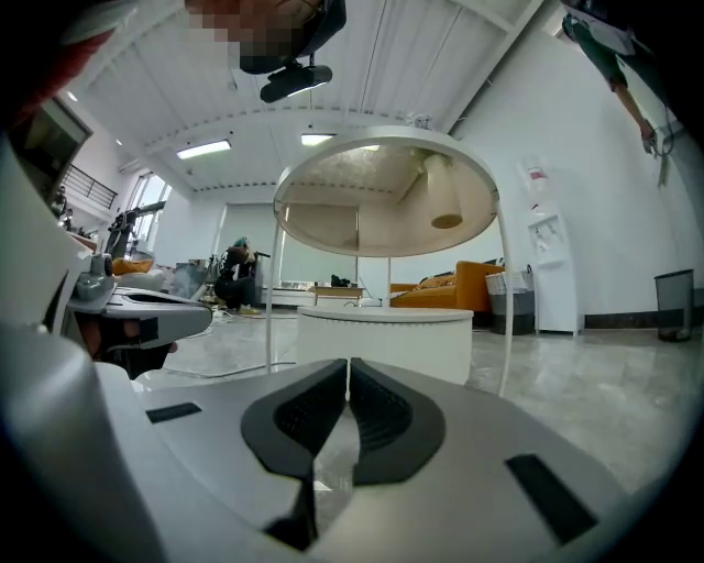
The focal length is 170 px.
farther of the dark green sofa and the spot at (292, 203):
Can't see any dark green sofa
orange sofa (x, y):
(473, 289)
